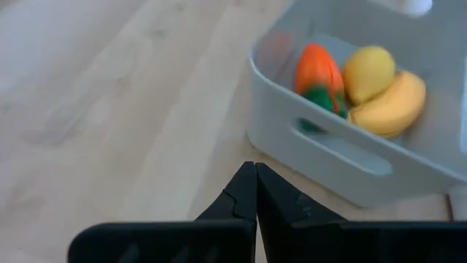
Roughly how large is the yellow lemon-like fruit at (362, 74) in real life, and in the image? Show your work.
Physical span ~ 5.0 cm
Endpoints: (345, 86), (391, 56)
Span in pixels = sqrt((391 - 345)**2 + (86 - 56)**2) = 55 px
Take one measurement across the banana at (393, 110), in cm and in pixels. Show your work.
Physical span ~ 3.4 cm
Endpoints: (381, 94), (406, 127)
Span in pixels = sqrt((406 - 381)**2 + (127 - 94)**2) = 41 px
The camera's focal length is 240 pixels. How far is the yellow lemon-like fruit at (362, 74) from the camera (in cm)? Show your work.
Depth = focal length * physical span / span in pixels = 240 * 5.0 / 55 = 21.8 cm
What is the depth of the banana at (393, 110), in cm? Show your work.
Depth = focal length * physical span / span in pixels = 240 * 3.4 / 41 = 19.9 cm
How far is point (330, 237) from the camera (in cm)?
4.0
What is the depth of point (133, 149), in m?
0.183
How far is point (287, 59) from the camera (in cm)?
24.1
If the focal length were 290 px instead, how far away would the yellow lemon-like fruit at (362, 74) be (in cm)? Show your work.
Depth = focal length * physical span / span in pixels = 290 * 5.0 / 55 = 26.4 cm
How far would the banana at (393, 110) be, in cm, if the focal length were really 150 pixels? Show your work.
Depth = focal length * physical span / span in pixels = 150 * 3.4 / 41 = 12.4 cm
